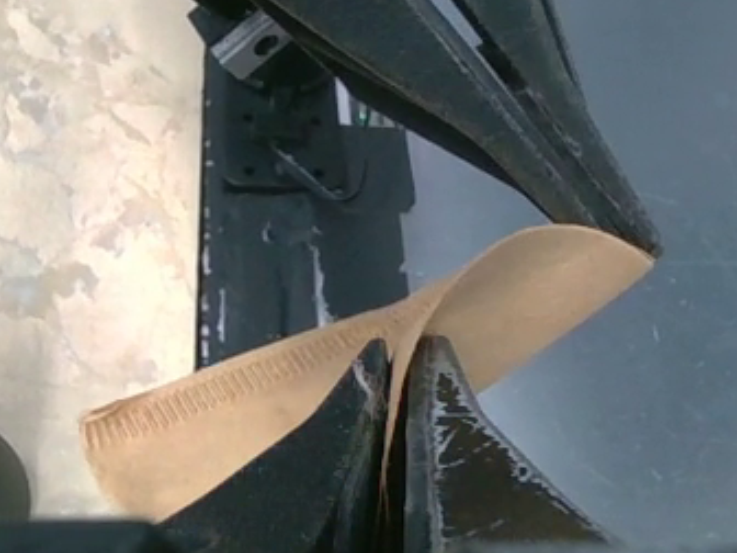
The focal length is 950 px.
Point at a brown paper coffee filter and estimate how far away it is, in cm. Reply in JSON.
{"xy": [172, 437], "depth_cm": 17.1}
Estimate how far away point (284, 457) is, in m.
0.099
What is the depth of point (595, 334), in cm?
53.9
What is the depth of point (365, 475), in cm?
9.6
